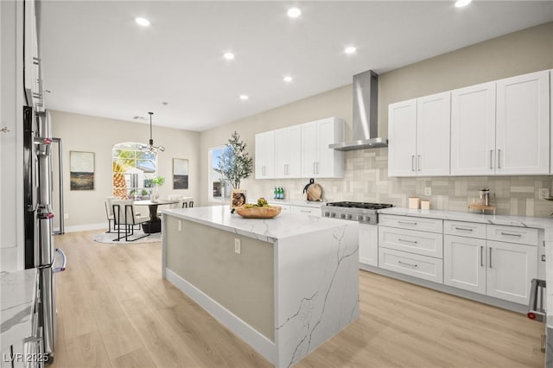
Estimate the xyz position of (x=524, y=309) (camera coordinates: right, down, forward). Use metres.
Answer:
(2.32, 1.18, 2.51)

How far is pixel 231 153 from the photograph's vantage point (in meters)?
6.71

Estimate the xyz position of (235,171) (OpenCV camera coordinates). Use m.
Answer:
(-0.97, -0.30, 6.35)

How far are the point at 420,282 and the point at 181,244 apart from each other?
2849 millimetres

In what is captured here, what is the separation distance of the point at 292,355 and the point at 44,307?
1.68 meters

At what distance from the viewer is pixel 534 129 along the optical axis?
261 centimetres

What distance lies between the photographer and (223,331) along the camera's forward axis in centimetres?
223

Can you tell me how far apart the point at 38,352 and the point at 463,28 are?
4.50 metres

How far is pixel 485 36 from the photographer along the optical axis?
10.1 ft

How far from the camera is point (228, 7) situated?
258 cm

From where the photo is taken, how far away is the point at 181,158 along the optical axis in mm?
8383

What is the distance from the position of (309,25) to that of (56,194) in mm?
6707

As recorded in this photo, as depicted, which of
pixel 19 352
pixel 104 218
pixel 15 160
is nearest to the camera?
pixel 19 352

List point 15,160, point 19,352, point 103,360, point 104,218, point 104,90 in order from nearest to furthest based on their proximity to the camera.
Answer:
point 19,352, point 15,160, point 103,360, point 104,90, point 104,218

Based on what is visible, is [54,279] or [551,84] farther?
[551,84]

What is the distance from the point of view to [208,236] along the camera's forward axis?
2.57 meters

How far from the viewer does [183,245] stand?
305cm

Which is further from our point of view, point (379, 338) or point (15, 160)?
point (379, 338)

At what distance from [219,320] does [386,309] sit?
5.25 ft

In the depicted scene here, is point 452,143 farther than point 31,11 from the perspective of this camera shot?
Yes

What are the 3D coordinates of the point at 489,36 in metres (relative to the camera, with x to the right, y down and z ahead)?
(2.46, -1.70, 3.09)

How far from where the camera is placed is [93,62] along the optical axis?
147 inches

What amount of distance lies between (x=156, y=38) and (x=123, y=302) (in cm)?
294
